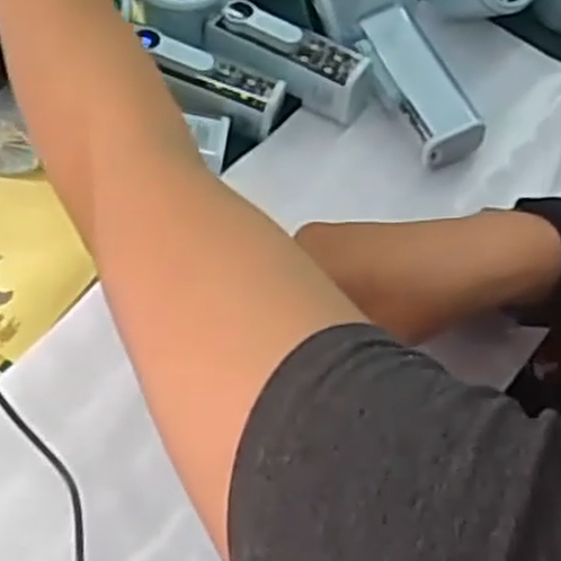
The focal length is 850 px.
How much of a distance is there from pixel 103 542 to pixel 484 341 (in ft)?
0.687

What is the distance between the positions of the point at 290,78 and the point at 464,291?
0.201 metres

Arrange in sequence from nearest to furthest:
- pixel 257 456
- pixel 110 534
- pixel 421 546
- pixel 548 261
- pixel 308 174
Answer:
pixel 421 546, pixel 257 456, pixel 548 261, pixel 110 534, pixel 308 174

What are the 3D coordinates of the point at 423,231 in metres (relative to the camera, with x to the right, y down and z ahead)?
(0.065, -0.022, 0.388)

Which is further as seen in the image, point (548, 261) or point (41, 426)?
point (41, 426)

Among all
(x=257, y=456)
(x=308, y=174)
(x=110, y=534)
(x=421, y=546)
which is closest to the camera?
(x=421, y=546)

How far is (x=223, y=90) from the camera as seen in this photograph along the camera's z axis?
0.500 metres

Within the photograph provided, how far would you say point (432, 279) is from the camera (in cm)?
36.5

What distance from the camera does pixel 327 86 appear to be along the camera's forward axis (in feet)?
1.621

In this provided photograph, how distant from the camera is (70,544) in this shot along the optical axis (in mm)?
386

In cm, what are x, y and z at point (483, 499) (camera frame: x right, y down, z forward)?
(4.3, 4.6, 18.0)

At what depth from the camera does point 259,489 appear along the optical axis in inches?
8.37

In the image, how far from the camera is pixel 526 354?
1.415ft

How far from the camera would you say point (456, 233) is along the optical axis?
381mm

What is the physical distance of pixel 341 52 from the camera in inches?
19.56

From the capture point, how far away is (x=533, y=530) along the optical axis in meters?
0.173

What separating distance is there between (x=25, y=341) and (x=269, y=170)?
166mm

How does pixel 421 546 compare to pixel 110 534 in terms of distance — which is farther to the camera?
pixel 110 534

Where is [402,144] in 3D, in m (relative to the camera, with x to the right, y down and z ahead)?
(0.072, -0.080, 0.501)

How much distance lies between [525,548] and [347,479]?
4.3cm

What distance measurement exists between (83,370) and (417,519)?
10.90 inches

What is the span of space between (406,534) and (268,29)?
381 millimetres

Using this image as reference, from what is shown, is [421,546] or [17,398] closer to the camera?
[421,546]
